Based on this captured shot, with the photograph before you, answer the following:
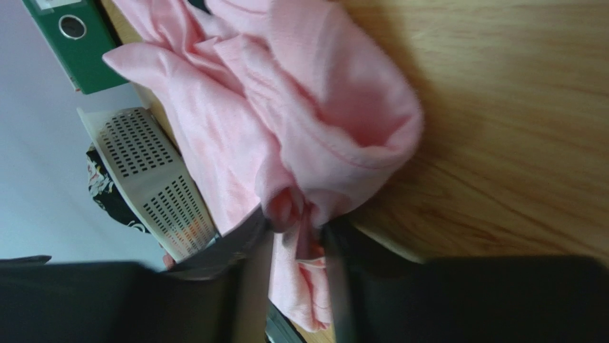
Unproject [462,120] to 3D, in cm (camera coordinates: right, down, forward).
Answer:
(3.8, -1.2, 7.1)

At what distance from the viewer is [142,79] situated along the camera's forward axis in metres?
0.191

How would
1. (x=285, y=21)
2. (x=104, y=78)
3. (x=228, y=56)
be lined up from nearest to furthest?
(x=285, y=21) < (x=228, y=56) < (x=104, y=78)

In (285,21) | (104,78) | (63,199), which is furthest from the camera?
(63,199)

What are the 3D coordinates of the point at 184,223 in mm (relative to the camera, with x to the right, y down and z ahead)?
(-223, 102, 588)

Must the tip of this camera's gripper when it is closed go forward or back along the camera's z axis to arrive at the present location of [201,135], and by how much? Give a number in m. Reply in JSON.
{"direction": "forward", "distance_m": 0.021}

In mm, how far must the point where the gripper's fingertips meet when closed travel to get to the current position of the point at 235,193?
48

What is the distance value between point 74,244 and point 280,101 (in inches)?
34.21

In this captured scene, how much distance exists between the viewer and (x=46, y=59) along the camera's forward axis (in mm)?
591

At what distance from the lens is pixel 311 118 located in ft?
0.308

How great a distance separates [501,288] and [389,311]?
0.74 inches

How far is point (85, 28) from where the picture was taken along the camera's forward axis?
1.347 ft

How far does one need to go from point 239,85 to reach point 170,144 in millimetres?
452

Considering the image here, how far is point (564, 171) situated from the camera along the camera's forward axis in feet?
0.193

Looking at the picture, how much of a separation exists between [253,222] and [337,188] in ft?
0.110

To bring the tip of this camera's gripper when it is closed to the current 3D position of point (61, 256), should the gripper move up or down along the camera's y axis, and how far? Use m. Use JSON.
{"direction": "down", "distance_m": 0.193}

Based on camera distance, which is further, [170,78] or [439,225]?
[170,78]

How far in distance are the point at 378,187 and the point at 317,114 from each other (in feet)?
0.100

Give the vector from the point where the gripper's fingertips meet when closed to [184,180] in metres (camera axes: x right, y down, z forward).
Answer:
(-0.199, 0.000, 0.380)

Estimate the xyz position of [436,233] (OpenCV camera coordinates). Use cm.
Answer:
(4.3, 2.0, 9.8)

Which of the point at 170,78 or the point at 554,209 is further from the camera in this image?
the point at 170,78

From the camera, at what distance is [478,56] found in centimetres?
6.1

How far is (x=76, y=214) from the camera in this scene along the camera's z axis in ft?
2.380

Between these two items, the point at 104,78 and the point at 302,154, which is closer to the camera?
the point at 302,154

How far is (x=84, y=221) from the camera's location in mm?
740

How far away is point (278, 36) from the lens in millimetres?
93

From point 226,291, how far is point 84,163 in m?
0.798
